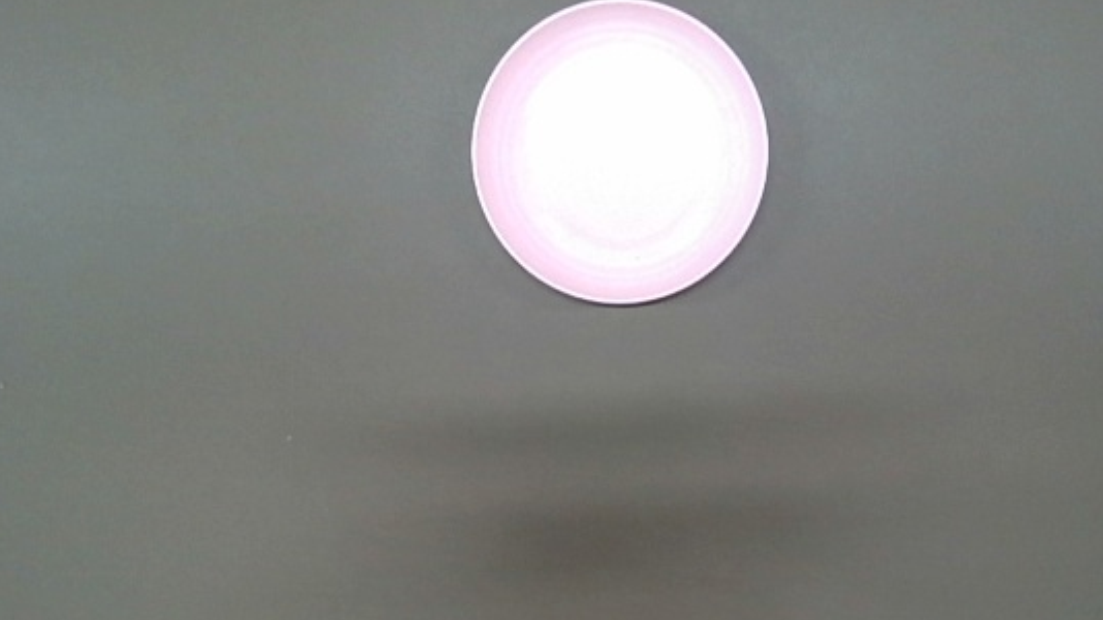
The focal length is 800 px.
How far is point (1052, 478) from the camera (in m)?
0.58
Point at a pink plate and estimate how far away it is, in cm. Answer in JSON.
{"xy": [620, 145], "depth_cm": 54.9}
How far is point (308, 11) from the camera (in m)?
0.55
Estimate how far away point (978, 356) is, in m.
0.57
